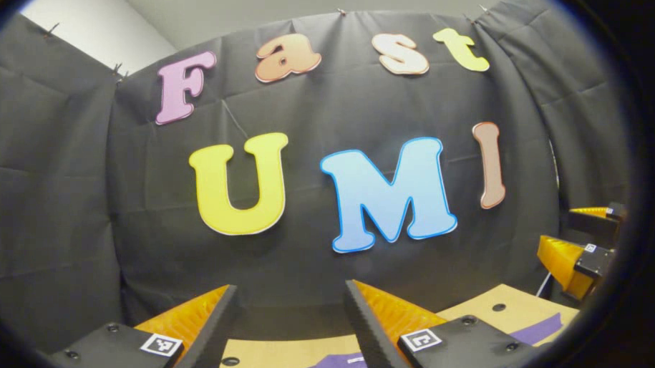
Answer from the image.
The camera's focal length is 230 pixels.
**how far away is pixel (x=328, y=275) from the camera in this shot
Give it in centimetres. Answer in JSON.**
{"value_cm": 67.0}

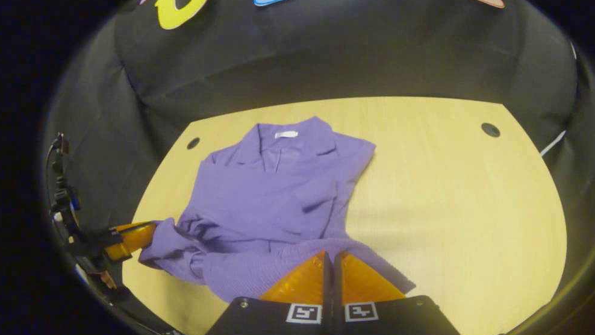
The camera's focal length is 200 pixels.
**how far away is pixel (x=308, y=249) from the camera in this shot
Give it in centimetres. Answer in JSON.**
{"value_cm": 14.8}

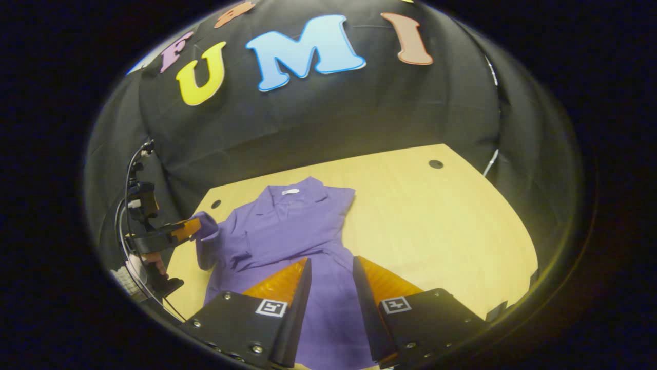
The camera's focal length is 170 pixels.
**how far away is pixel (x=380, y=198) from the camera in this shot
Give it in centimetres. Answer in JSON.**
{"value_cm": 41.8}

